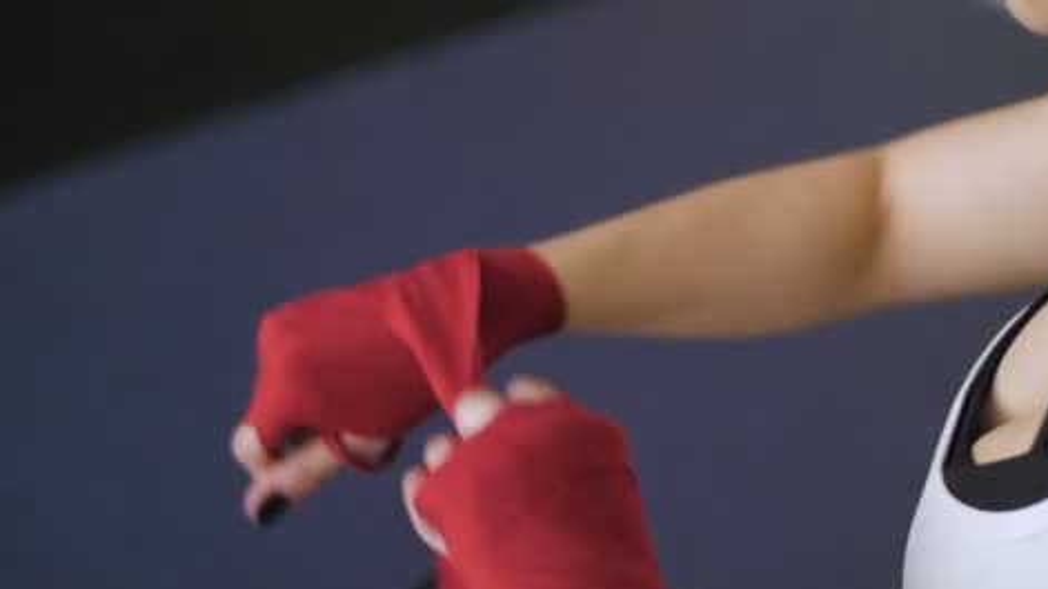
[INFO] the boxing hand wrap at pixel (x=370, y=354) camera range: 1079 millimetres
